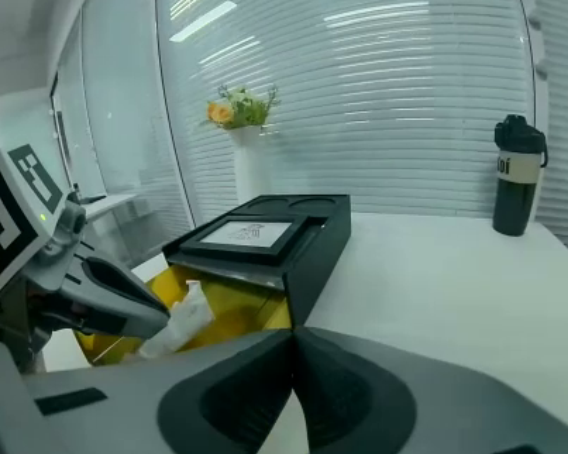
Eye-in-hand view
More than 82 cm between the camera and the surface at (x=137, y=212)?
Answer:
yes
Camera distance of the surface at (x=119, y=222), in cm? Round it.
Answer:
approximately 146 cm
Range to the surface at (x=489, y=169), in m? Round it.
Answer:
approximately 0.33 m
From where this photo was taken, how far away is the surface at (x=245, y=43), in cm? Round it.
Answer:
approximately 48 cm
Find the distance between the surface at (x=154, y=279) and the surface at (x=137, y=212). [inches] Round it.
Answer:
approximately 48 in
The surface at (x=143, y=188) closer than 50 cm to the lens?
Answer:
no
